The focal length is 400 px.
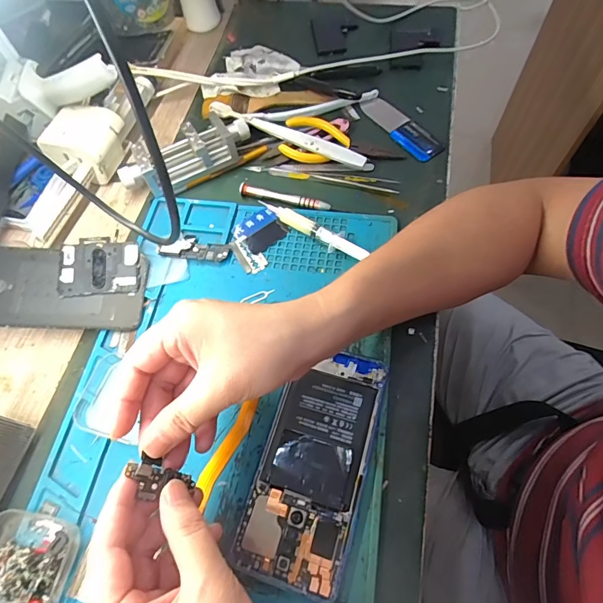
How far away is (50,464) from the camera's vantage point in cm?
30.4

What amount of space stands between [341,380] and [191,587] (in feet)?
0.535

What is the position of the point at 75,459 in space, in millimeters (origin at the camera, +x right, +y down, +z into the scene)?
(-172, 120, 307)

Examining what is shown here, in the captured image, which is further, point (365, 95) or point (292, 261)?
point (365, 95)

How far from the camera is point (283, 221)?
387mm

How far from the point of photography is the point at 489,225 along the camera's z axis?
302 millimetres

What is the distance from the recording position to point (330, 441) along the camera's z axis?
29.1 centimetres

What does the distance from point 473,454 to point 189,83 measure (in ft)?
1.920

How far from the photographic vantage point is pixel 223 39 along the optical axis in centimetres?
53.0

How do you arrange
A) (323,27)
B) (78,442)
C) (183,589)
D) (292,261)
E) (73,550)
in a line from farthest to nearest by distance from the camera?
(323,27), (292,261), (78,442), (73,550), (183,589)

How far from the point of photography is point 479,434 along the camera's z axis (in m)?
0.544

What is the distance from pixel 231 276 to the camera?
0.369 meters

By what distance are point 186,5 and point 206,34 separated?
0.039m

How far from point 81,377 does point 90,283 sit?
8.2 centimetres

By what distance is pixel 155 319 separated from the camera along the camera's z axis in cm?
35.6

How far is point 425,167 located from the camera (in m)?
0.411

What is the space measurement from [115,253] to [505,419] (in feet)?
1.626

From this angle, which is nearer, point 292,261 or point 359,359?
point 359,359

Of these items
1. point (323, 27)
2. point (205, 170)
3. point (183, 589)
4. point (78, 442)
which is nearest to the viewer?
point (183, 589)

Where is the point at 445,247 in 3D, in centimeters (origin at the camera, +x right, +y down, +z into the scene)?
(10.4, -3.9, 29.2)

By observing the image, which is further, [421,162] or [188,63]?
[188,63]

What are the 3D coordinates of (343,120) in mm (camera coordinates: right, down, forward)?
(46, -196, 435)

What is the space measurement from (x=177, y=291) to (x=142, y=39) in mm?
375
